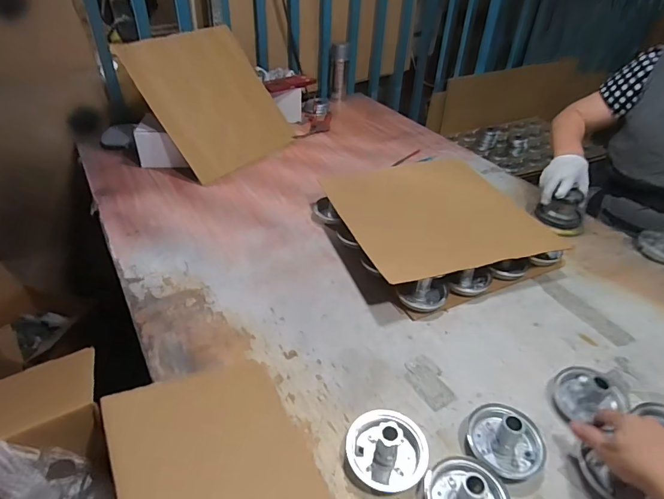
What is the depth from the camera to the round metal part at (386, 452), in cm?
50.8
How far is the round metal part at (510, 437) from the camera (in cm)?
52.4
